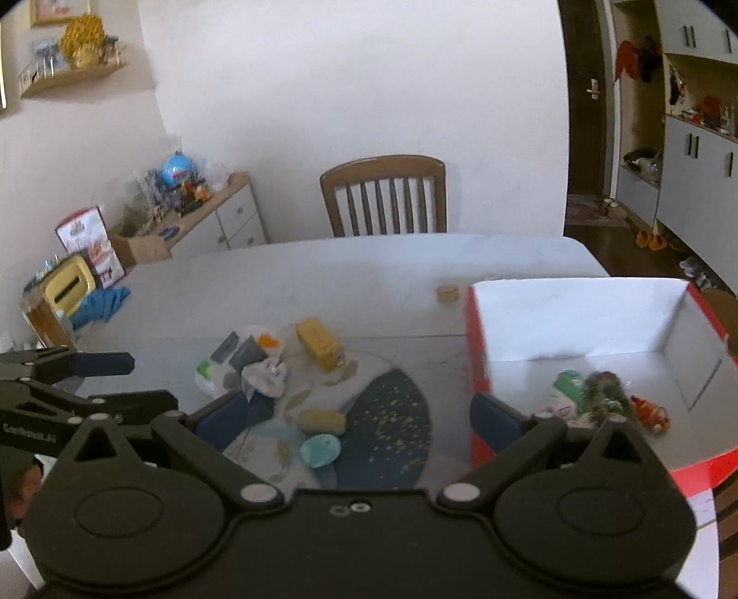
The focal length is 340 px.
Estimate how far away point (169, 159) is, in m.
1.160
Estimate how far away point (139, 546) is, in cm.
3.5
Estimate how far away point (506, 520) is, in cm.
4.6
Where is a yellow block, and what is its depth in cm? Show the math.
Pixel: (313, 335)
Opposite edges: (309, 353), (331, 335)
Span in pixels = sqrt((331 - 309)**2 + (353 - 335)**2) = 28 px
Actual span ~ 3.5 cm
Distance from the camera = focal length * actual span / span in pixels = 340 * 3.5 / 28 = 42.5 cm
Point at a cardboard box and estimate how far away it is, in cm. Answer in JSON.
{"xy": [651, 331], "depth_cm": 30.7}
